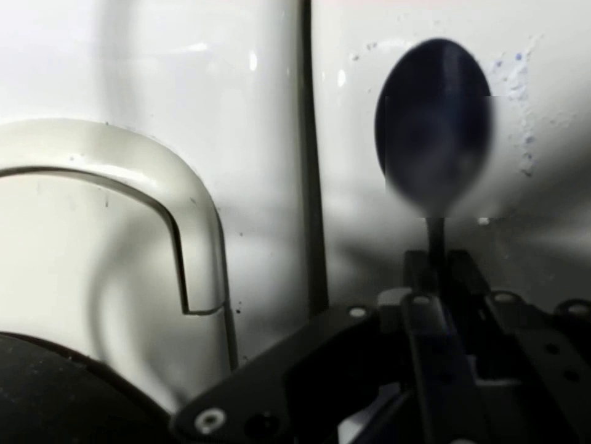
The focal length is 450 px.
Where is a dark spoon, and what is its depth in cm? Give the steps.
Position in the image: (433, 124)
Edge pixels: (375, 140), (477, 174)
Size in the image = sqrt((477 - 375)^2 + (174 - 140)^2) = 108 px
Actual size ≈ 3.7 cm
Depth = focal length * actual size / size in the image = 450 * 3.7 / 108 = 15.4 cm
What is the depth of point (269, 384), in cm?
9.3
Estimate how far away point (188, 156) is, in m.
0.154
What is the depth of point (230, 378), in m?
0.095
